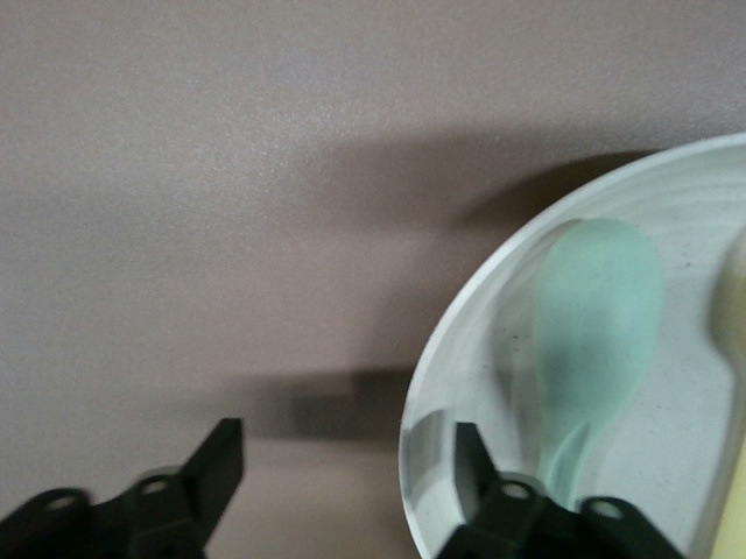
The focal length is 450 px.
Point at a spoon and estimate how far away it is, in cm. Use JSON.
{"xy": [599, 290], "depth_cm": 13.7}
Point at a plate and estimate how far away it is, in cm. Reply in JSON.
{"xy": [656, 459], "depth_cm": 16.3}
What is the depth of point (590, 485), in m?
0.167
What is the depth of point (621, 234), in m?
0.136
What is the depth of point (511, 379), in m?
0.161
